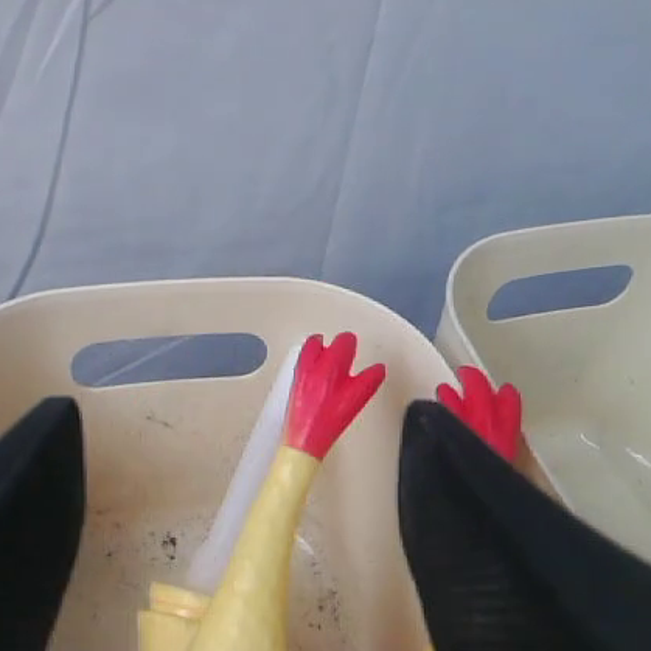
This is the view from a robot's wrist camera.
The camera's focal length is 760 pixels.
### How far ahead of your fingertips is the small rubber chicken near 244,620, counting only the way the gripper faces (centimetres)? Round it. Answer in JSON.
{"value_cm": 6}

